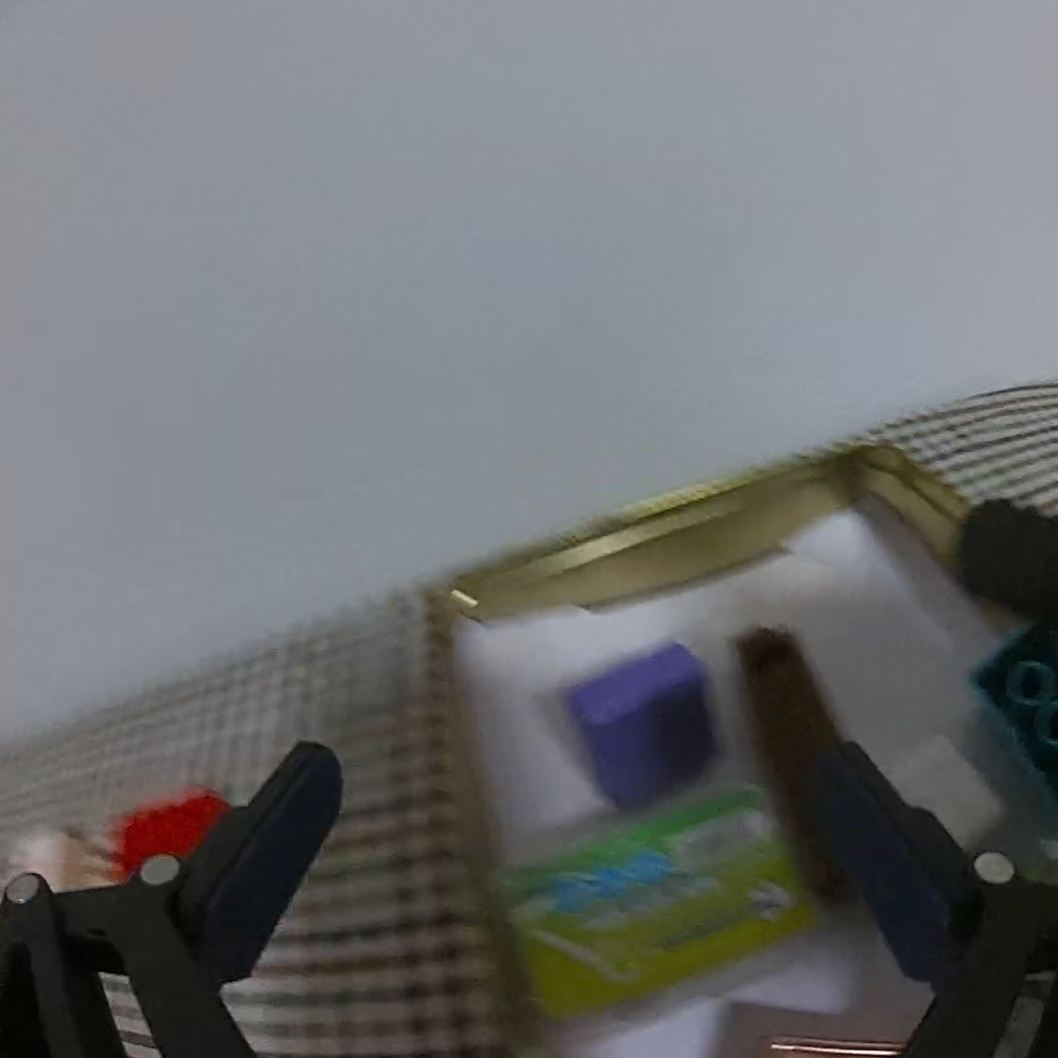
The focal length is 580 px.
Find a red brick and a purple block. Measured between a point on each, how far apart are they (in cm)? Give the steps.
Red brick: at (166, 830), depth ~ 17.7 cm
Purple block: at (644, 726), depth ~ 16.7 cm
Offset across the image ~ 20.0 cm
Depth offset = 17.7 - 16.7 = 1.0 cm
Straight-line distance = sqrt(offset across the image**2 + depth offset**2) = sqrt(20.0**2 + 1.0**2) = 20.0 cm
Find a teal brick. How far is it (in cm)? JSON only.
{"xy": [1055, 726], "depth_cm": 12.5}
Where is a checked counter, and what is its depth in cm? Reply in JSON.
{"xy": [369, 693], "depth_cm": 24.1}
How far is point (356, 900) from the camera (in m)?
0.171
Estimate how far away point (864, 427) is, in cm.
31.6
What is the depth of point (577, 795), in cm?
18.9
